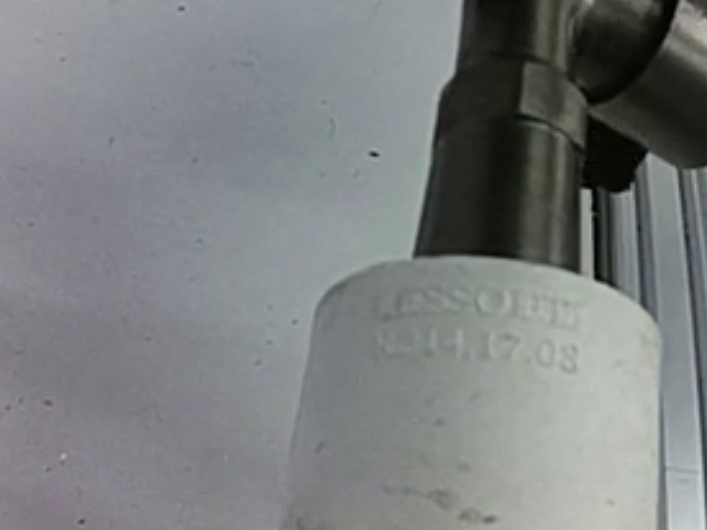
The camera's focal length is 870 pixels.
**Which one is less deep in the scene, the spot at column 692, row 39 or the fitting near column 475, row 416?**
fitting near column 475, row 416

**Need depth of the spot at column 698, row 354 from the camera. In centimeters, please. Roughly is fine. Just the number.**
41

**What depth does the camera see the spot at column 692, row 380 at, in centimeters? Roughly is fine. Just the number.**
40

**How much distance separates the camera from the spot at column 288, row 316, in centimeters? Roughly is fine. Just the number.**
39

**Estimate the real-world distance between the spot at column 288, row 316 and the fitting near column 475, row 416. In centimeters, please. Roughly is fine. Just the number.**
32

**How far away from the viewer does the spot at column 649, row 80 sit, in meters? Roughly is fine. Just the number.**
0.12

